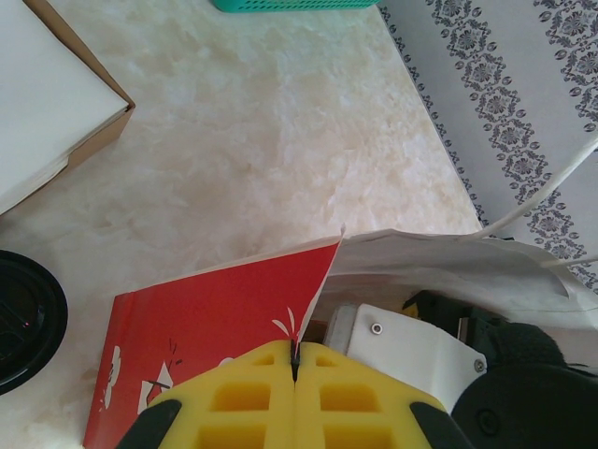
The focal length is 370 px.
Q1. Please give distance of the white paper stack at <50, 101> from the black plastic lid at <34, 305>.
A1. 14.1 cm

